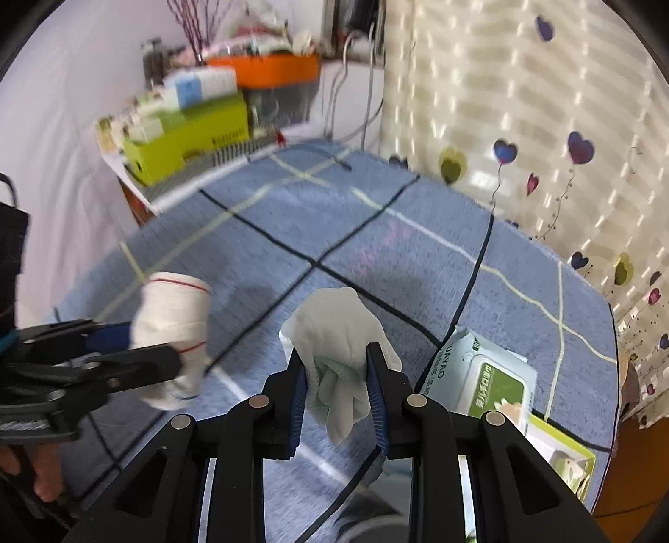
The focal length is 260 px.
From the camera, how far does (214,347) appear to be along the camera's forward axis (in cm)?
22.6

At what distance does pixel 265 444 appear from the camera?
0.202ft

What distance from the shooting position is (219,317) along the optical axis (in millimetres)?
248

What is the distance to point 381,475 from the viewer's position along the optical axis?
140 mm

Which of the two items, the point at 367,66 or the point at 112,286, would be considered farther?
the point at 367,66

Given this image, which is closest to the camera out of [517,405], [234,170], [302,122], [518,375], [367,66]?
[517,405]

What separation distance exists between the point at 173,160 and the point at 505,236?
63.9 cm

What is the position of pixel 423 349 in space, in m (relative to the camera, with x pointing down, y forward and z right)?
(0.076, 0.238, 0.087)

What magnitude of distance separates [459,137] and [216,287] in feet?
1.550

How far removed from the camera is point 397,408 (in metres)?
0.074

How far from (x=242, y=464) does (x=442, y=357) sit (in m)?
0.201

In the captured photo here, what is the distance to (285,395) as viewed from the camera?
3.19 inches

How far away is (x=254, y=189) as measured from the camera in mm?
396

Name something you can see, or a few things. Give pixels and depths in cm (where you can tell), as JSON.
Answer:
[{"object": "yellow-green box", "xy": [564, 457]}, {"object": "bandage", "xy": [174, 330], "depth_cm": 11.7}, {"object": "crumpled white cloth glove", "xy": [342, 330], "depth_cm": 10.7}]

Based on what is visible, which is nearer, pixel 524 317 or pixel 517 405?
pixel 517 405

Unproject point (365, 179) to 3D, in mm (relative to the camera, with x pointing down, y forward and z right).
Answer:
(-162, 438, 55)

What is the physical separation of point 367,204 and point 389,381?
333 mm

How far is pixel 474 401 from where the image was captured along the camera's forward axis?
145mm
